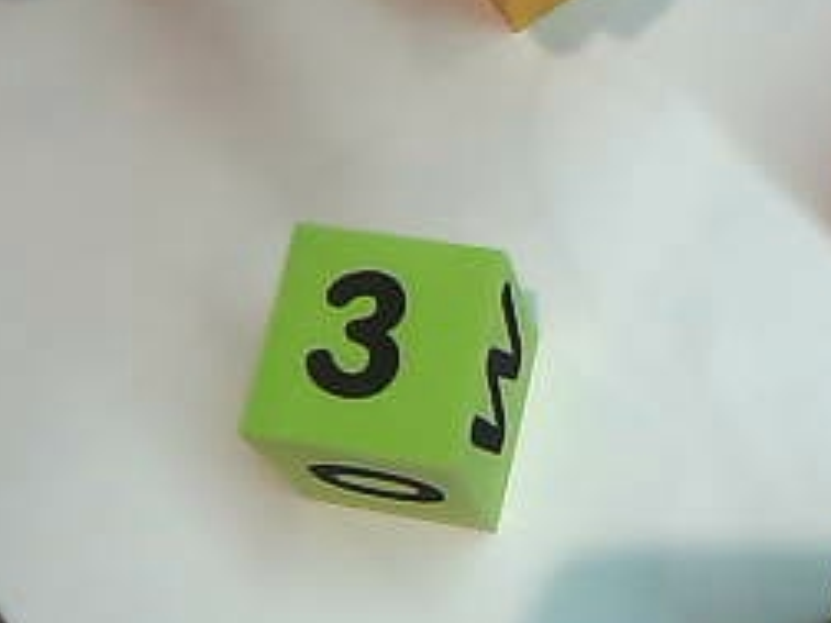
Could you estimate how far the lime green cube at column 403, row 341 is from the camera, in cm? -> ~32.4 centimeters
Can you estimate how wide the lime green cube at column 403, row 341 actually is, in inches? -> ~2.4 inches
